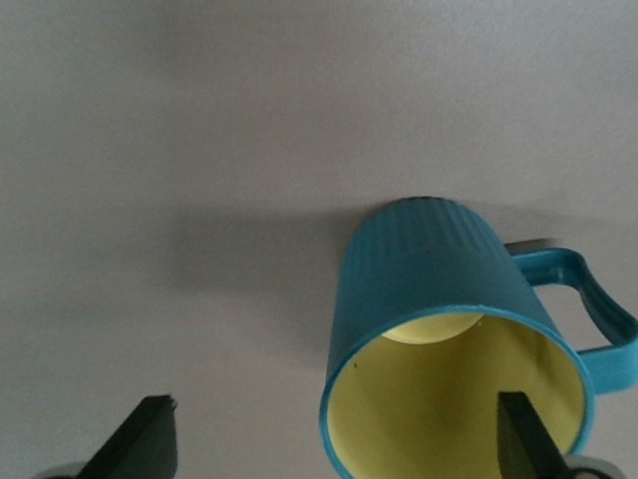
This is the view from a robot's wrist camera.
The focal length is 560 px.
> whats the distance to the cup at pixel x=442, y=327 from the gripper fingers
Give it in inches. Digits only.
4.1
